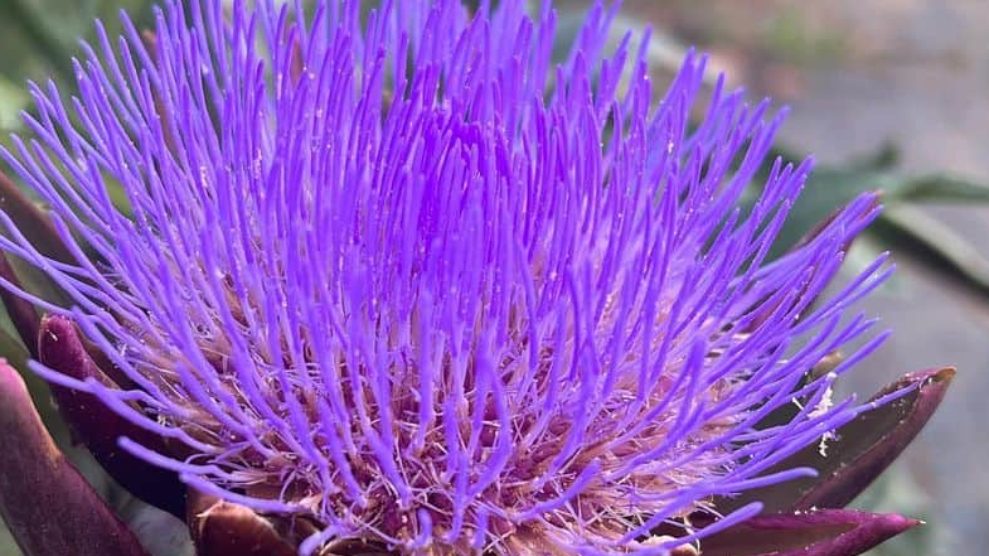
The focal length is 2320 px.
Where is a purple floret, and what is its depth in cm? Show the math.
Position in the image: (441, 274)
Opposite edges: (5, 151), (856, 404)
Span in the image = √((856 − 5)² + (404 − 151)²) = 888 px
Actual span ≈ 10.7 cm
Distance = focal length × actual span / span in the image = 2320 × 10.7 / 888 = 28.0 cm
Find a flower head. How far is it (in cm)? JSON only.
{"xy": [396, 475], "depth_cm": 26.7}
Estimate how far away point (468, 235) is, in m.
0.273
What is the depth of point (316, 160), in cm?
28.1
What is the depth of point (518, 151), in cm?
29.1
